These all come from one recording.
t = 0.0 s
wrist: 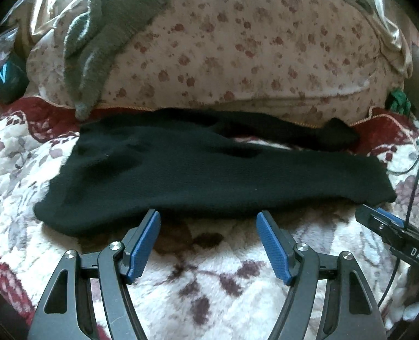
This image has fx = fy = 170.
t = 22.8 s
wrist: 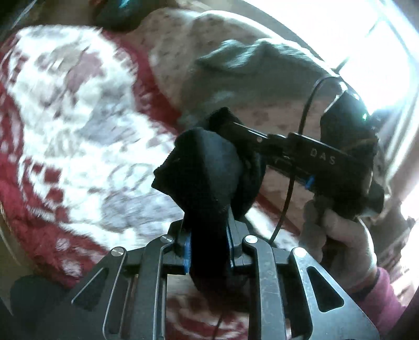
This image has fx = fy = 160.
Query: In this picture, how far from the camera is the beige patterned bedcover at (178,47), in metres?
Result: Looks like 0.449 meters.
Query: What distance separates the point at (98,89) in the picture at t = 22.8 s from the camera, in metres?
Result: Looks like 0.254 meters.
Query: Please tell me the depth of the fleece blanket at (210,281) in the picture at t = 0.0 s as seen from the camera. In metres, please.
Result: Looks like 0.118 meters.
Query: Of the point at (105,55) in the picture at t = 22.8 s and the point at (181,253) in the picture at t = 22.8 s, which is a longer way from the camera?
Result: The point at (105,55) in the picture at t = 22.8 s, by depth.
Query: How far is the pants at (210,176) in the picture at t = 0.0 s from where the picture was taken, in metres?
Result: Roughly 0.176 meters.
